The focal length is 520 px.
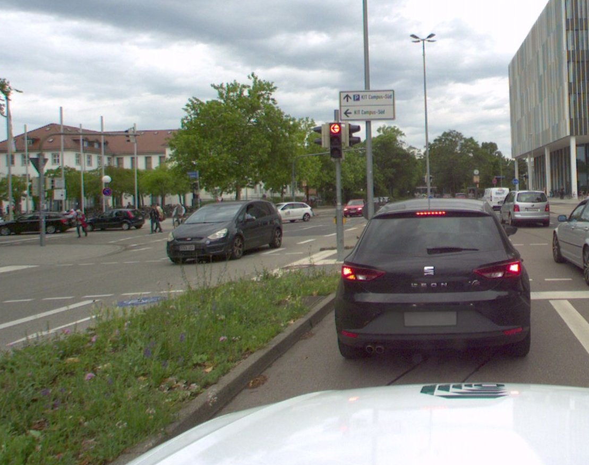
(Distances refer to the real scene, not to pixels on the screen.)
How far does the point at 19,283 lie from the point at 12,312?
4.69m

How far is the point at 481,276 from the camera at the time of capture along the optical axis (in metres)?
3.97

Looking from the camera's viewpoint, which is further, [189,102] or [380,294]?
[189,102]

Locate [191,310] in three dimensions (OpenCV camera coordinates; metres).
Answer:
(-0.95, 0.77, 5.94)

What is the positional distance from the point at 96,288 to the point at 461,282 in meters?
9.20

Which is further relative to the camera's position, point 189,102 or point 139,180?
point 139,180

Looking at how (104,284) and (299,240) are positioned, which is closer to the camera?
(104,284)

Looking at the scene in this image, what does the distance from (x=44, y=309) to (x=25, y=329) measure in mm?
1734

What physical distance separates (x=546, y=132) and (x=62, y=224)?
59532 millimetres

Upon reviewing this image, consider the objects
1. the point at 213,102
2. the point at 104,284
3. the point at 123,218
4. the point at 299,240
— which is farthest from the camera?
the point at 213,102

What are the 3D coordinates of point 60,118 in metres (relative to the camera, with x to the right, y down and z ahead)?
(-18.33, -9.65, 50.38)

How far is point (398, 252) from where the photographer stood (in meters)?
4.25

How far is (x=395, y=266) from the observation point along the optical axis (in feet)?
13.5

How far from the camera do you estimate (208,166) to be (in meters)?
44.7

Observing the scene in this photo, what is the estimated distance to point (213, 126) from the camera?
48.2 m

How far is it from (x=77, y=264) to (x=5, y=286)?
472cm

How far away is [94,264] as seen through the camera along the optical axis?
698 inches

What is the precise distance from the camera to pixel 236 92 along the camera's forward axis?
1860 inches

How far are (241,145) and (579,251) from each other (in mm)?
45655

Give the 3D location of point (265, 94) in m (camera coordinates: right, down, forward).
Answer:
(-2.21, -12.40, 49.02)

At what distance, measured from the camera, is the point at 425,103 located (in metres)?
40.6

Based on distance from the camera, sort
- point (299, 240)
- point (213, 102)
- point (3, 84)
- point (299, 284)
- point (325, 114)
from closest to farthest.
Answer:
point (299, 284) < point (325, 114) < point (299, 240) < point (3, 84) < point (213, 102)

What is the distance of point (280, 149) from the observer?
4919 cm
